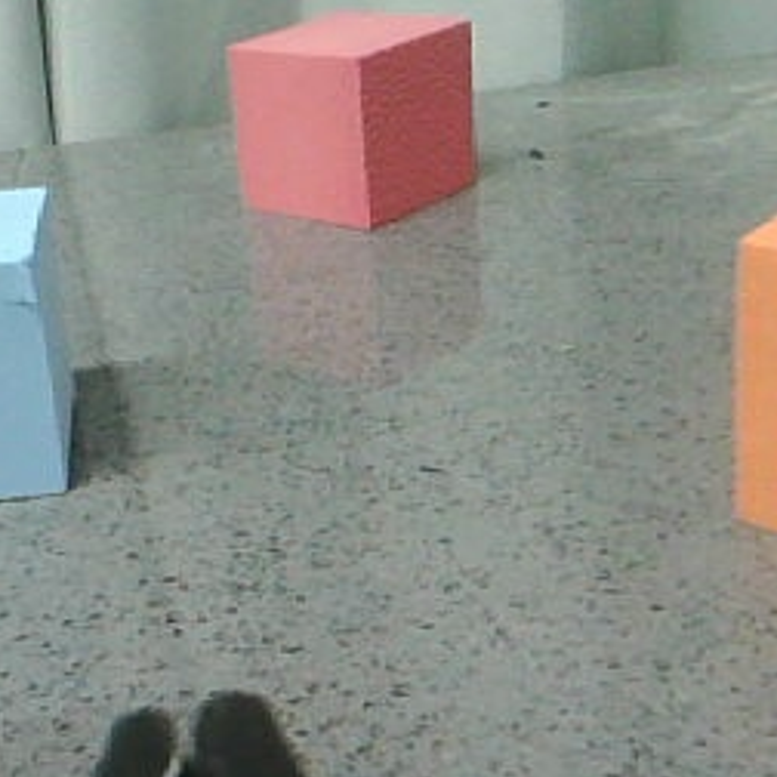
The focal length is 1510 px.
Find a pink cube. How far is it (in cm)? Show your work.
Pixel: (356, 109)
Edge pixels: (234, 124), (468, 116)
Apparent size = √((468 − 234)² + (124 − 116)²) = 234 px
Real size ≈ 8.3 cm
Depth = focal length × real size / apparent size = 1510 × 8.3 / 234 = 53.6 cm
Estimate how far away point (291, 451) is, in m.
0.373
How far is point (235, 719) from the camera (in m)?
0.111
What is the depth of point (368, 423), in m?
0.382
